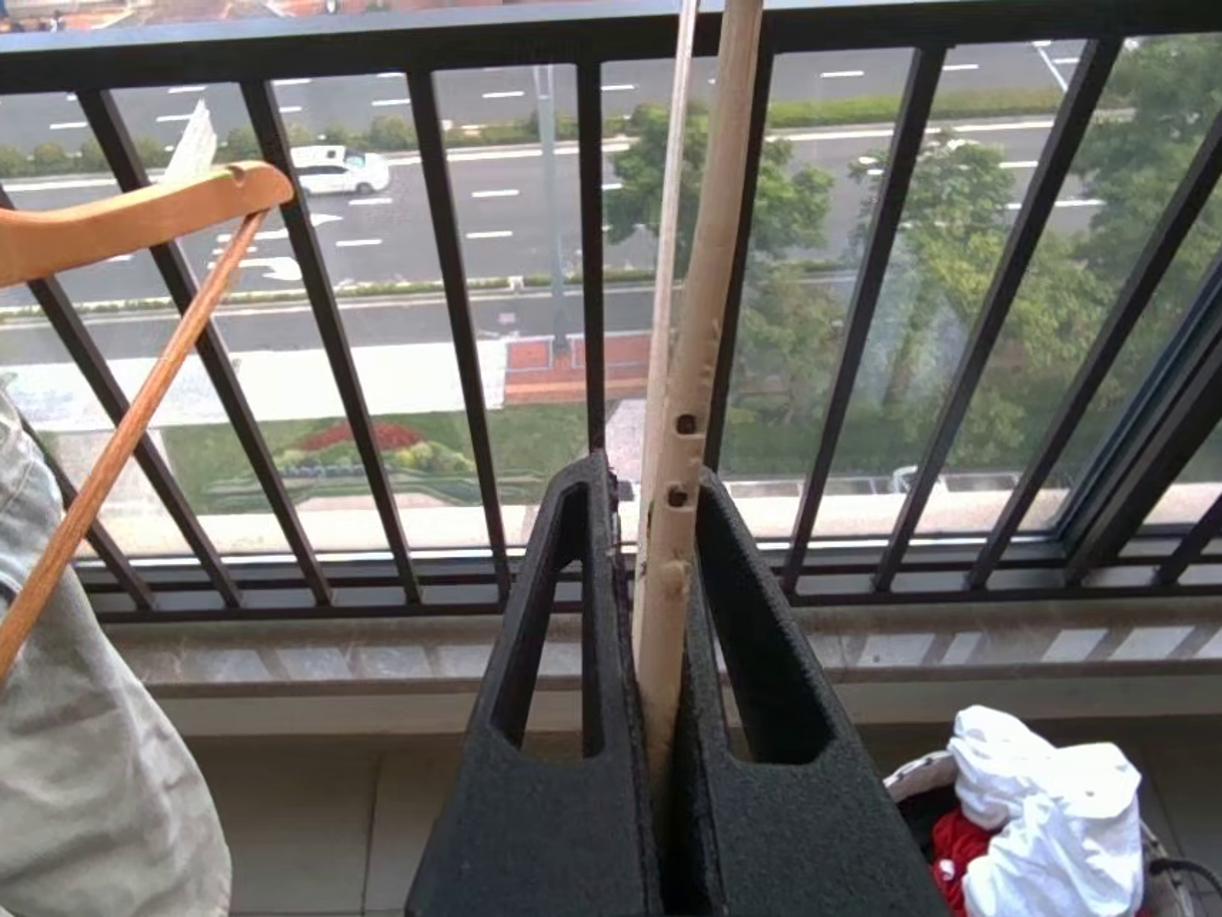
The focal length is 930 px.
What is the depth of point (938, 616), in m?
1.359
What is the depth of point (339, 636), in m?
1.389
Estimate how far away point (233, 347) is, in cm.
98.4
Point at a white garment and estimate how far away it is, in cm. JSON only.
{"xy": [1052, 886], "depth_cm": 96.0}
